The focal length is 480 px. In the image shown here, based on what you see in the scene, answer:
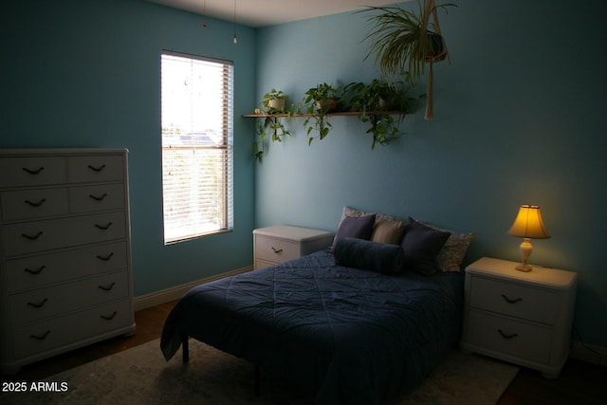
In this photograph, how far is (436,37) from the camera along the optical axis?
8.05 feet

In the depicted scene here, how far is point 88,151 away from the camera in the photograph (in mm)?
3168

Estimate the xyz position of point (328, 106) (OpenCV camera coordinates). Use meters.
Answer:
(0.22, -0.83, 4.14)

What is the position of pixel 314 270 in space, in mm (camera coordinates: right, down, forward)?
(79, 498, 3484)

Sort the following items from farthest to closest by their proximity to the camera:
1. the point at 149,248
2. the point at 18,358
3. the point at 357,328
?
the point at 149,248 → the point at 18,358 → the point at 357,328

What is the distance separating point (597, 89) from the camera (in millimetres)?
3078

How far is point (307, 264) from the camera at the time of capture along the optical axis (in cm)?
364

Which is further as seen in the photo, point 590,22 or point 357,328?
point 590,22

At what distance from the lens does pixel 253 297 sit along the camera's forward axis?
2912 millimetres

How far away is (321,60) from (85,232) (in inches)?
98.3

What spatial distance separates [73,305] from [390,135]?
107 inches

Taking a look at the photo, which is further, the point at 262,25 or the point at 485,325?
the point at 262,25

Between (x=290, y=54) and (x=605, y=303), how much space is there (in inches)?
130

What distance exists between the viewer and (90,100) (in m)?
3.58

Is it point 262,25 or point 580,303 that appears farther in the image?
point 262,25

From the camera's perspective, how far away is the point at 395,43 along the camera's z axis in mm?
2459

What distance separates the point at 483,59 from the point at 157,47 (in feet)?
8.45

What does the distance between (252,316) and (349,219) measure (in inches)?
62.1

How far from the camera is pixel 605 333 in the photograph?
320cm

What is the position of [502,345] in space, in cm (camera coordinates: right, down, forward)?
(132, 95, 318)

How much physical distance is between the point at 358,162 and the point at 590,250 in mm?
1888

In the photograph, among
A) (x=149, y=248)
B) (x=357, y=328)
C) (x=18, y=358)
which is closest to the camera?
(x=357, y=328)

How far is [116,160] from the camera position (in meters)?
3.32
